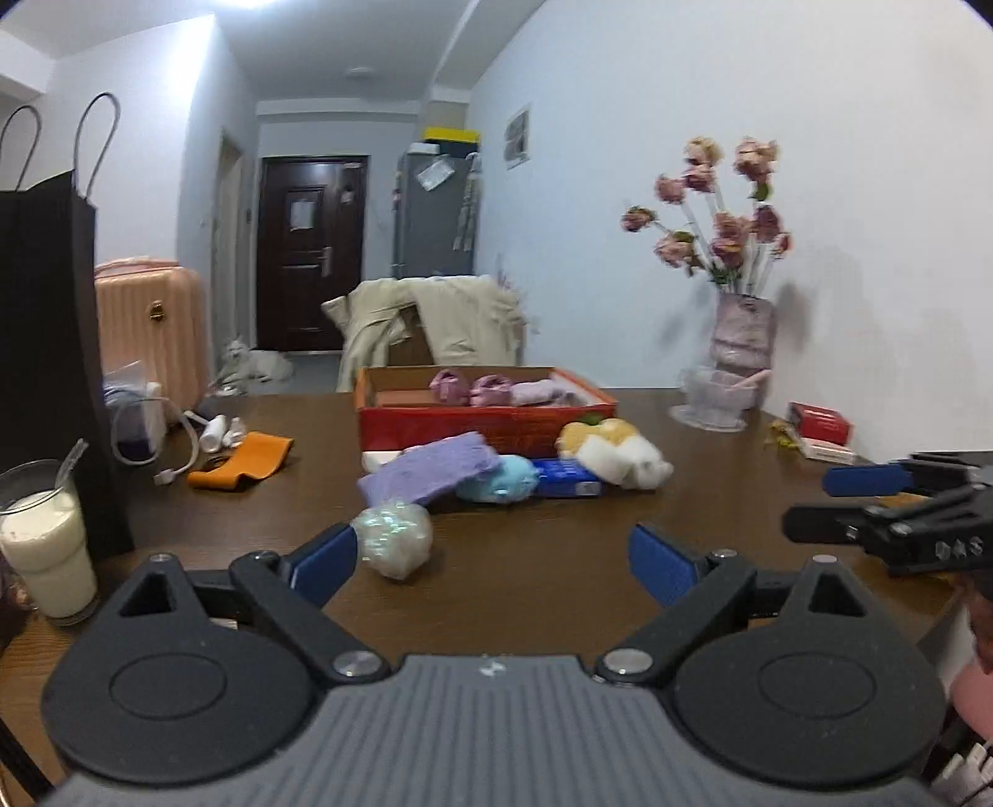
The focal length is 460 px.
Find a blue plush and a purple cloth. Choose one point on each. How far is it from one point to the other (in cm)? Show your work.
Blue plush: pixel (500, 478), depth ~ 45.6 cm
Purple cloth: pixel (429, 475), depth ~ 44.6 cm
Difference across the image ~ 7.0 cm
Depth difference = 45.6 - 44.6 = 1.0 cm
Distance = sqrt(difference across the image**2 + depth difference**2) = sqrt(7.0**2 + 1.0**2) = 7.1 cm
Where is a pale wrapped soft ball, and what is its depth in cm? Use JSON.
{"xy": [395, 539], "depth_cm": 33.3}
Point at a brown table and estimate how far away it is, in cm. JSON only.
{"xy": [559, 596], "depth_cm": 33.9}
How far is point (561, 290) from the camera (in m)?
1.930
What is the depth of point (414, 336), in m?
1.353
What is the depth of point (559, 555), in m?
0.394
